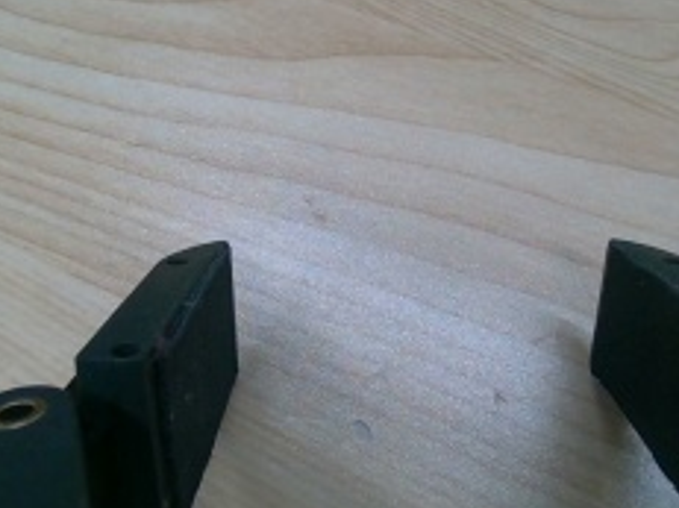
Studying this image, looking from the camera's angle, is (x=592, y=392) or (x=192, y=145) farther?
(x=192, y=145)

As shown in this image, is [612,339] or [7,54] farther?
[7,54]

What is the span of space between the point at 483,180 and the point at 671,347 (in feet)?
0.188

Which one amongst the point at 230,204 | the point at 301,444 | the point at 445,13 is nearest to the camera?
the point at 301,444

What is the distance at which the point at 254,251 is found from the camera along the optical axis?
11.8 centimetres

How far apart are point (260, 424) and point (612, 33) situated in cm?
11.3

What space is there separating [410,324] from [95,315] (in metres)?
0.055

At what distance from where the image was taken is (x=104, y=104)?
0.138 meters

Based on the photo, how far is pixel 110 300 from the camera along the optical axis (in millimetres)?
115

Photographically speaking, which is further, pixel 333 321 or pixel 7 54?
pixel 7 54

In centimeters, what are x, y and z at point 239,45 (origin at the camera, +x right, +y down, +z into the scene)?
(-2.2, -4.7, 14.5)

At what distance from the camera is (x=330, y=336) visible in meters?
0.109

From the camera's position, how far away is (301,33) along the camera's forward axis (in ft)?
0.478

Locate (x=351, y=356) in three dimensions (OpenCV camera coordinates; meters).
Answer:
(0.002, 0.017, 0.107)

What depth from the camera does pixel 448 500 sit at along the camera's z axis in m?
0.095

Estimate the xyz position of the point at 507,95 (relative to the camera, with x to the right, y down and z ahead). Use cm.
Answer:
(3.5, -3.3, 13.4)

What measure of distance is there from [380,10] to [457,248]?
6.5 cm

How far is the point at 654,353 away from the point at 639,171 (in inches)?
2.27

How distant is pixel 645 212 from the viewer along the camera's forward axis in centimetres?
11.8

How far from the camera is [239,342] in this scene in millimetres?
110

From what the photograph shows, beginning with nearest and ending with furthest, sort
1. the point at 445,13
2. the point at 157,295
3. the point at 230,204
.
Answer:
the point at 157,295 → the point at 230,204 → the point at 445,13

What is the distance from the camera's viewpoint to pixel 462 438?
0.326 ft
